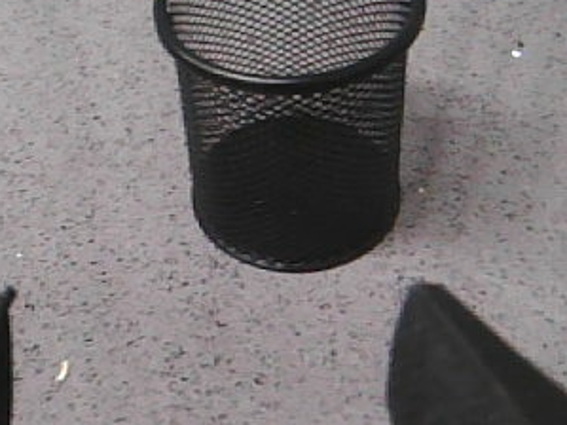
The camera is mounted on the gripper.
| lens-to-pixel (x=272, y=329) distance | 33.1 centimeters. |
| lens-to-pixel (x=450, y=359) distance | 9.6 centimeters. |
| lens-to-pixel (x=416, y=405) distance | 10.9 centimeters. |
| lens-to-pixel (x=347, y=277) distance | 34.5 centimeters. |
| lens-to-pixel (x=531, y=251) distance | 35.0 centimeters. |
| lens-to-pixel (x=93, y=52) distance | 43.5 centimeters. |
